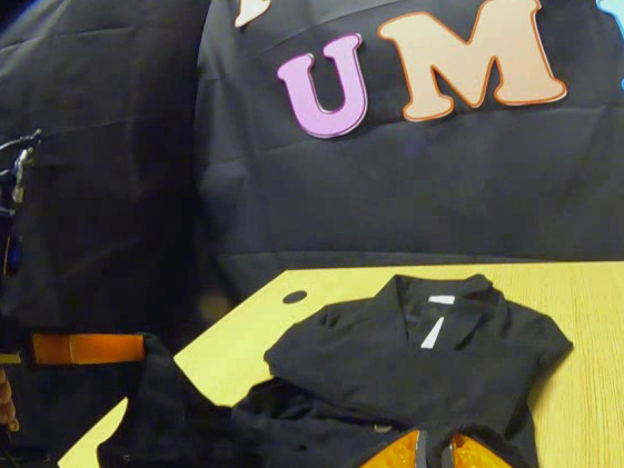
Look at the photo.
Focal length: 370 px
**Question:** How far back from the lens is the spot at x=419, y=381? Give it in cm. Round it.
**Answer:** About 33 centimetres

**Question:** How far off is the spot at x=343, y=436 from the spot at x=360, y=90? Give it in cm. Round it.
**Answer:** About 86 centimetres

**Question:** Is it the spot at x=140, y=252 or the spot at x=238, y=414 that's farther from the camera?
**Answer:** The spot at x=140, y=252

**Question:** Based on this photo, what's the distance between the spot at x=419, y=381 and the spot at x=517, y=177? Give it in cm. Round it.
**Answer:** About 57 centimetres

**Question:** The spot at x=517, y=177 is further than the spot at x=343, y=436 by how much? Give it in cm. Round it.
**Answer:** About 38 centimetres

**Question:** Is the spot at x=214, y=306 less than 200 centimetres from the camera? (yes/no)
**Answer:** Yes

